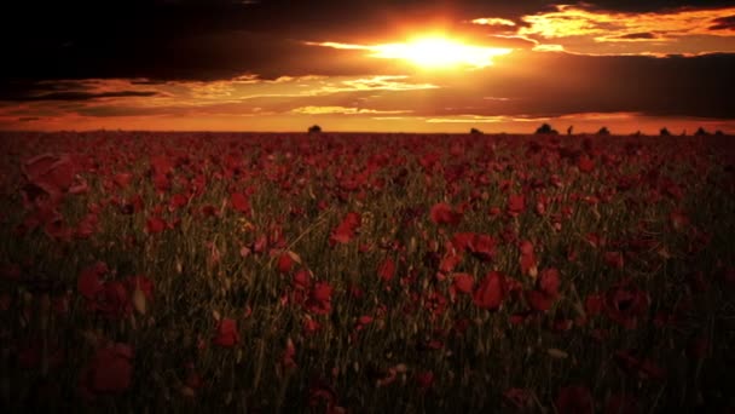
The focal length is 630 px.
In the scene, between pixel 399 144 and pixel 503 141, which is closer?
pixel 399 144

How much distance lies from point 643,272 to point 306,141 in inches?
489

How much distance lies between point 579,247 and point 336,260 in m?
1.71

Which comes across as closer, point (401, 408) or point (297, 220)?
point (401, 408)

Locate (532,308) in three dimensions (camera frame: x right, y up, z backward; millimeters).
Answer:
(558, -341, -2143)

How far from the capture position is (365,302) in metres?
2.97

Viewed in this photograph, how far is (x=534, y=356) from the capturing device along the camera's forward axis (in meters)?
2.49

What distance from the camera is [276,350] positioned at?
240cm

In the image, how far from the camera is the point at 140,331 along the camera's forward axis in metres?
2.36

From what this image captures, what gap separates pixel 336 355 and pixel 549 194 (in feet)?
14.9

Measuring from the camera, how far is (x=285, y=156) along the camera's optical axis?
1024 centimetres

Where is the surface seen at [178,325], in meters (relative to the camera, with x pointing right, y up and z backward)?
(-0.80, -0.50, -2.69)

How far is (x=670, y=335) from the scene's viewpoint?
256 cm

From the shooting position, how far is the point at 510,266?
3572 mm

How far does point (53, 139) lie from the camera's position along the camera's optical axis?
1661 centimetres

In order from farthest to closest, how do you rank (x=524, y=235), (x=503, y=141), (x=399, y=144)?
(x=503, y=141) > (x=399, y=144) > (x=524, y=235)

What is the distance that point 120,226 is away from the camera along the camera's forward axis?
459cm

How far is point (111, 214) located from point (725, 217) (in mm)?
5143

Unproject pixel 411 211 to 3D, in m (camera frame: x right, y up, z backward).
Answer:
(0.31, -0.03, -4.41)

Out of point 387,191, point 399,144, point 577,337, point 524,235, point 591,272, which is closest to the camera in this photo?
point 577,337

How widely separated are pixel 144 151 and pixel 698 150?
36.0 feet

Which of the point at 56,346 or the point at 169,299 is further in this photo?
the point at 169,299

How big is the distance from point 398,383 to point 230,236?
7.78 ft
